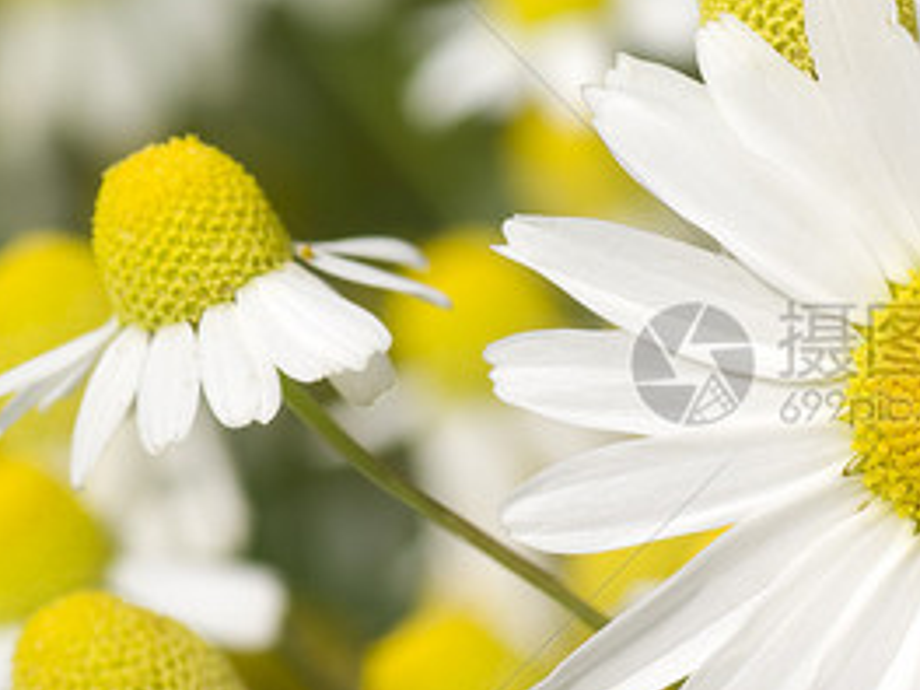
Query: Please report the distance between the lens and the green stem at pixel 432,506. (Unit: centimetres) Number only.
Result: 8.8
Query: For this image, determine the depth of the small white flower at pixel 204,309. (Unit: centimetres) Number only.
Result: 9.3
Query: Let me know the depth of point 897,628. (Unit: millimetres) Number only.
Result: 89
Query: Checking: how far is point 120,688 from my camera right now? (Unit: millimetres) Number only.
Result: 96
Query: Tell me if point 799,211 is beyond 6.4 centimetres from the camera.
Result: yes
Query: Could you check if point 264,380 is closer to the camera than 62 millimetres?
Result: no
